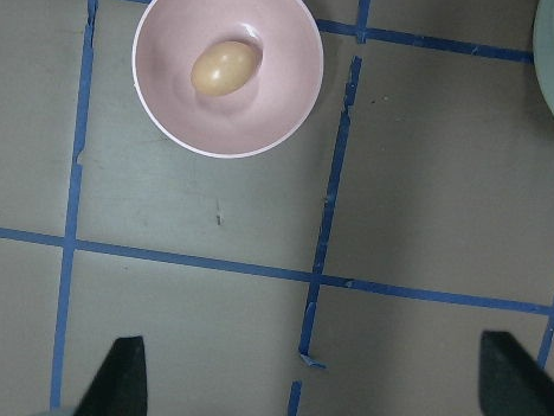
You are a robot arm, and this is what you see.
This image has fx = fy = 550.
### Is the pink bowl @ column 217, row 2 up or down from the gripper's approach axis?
You'd move up.

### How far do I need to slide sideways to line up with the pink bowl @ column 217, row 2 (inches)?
Close to 2.1in to the left.

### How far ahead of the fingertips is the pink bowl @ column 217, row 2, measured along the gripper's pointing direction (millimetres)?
About 321mm along the axis.

